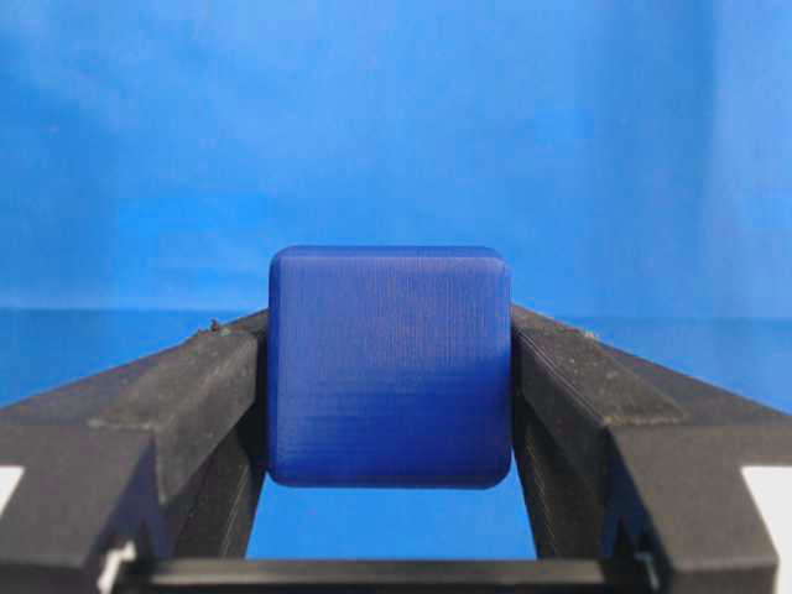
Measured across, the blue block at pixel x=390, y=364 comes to 4.2cm.
